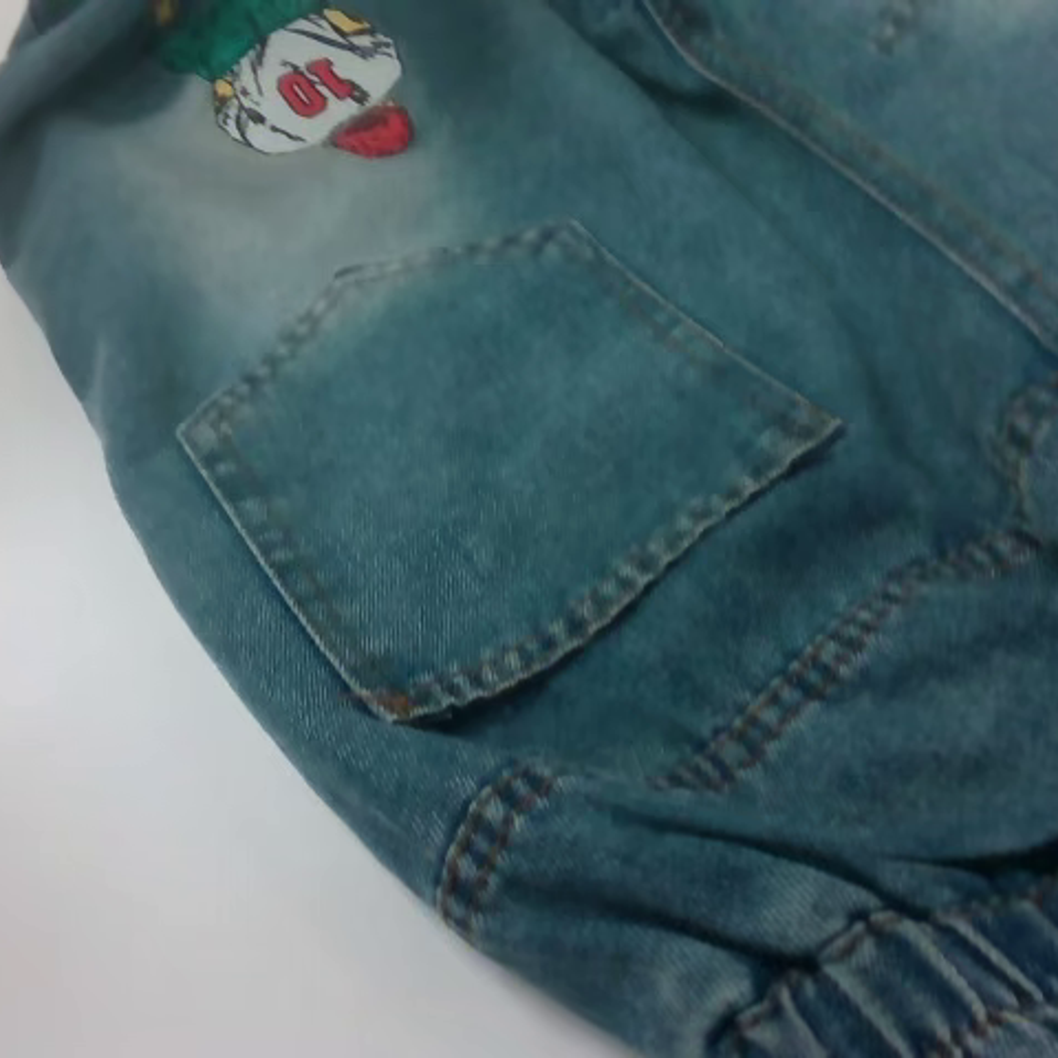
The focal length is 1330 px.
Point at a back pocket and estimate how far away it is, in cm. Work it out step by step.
Location: (490, 435)
Endpoints: (289, 604), (655, 296)
Span in the image = √((655 − 289)² + (604 − 296)²) = 478 px
Physical span ≈ 11.9 cm
Distance from the camera = focal length × physical span / span in the image = 1330 × 11.9 / 478 = 33.1 cm
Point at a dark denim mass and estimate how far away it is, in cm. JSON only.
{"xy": [646, 441], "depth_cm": 30.5}
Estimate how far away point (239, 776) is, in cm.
28.8
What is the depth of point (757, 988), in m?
0.227
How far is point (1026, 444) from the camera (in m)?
0.273
